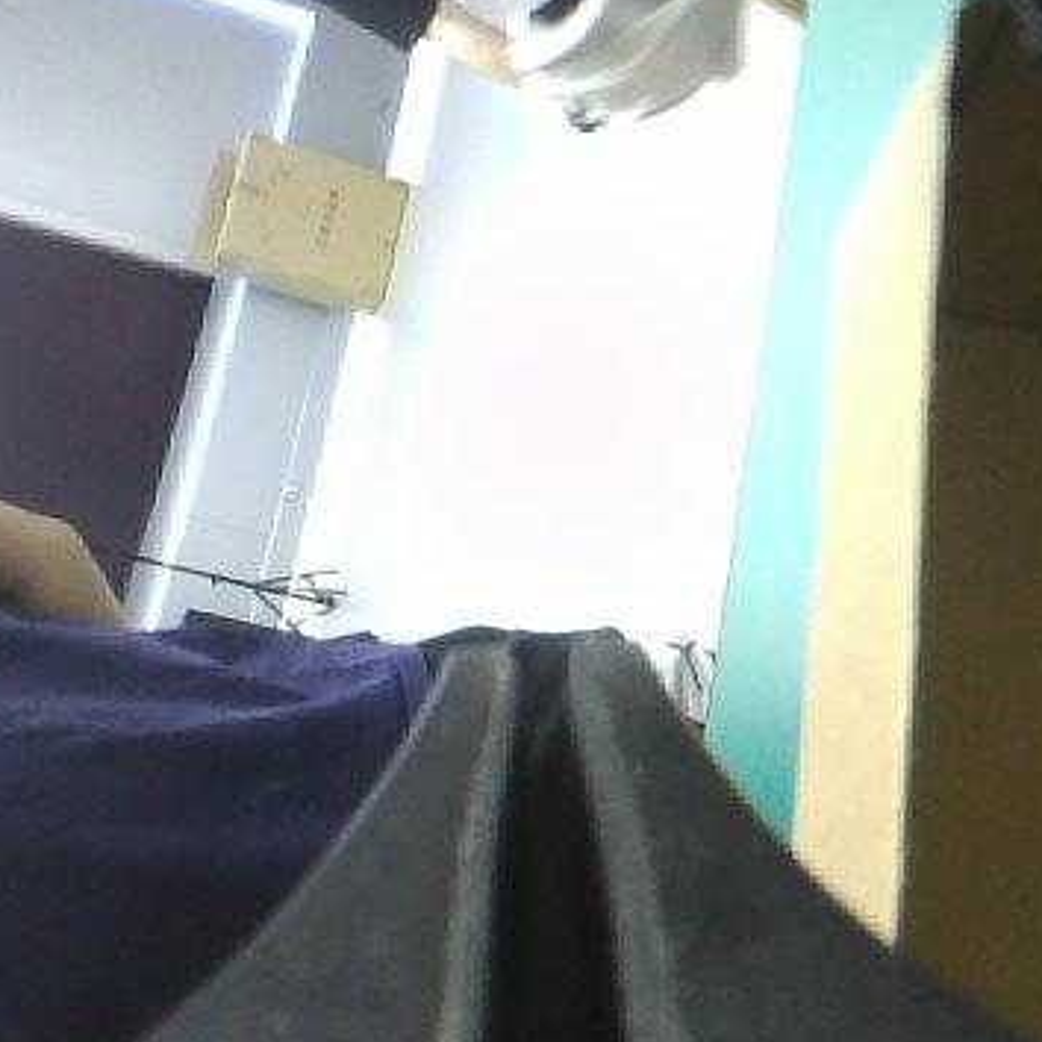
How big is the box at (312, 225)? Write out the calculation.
Actual size: about 71.1 cm
Edge pixels: (206, 195), (396, 250)
Apparent size = sqrt((396 - 206)^2 + (250 - 195)^2) = 198 px
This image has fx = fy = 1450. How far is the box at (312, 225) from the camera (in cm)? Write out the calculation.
Depth = focal length * actual size / apparent size = 1450 * 71.1 / 198 = 520.7 cm
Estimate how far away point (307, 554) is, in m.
5.20
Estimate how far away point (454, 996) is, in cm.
7.0
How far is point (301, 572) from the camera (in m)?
5.17
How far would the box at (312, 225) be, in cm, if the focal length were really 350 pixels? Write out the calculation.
Depth = focal length * actual size / apparent size = 350 * 71.1 / 198 = 125.7 cm
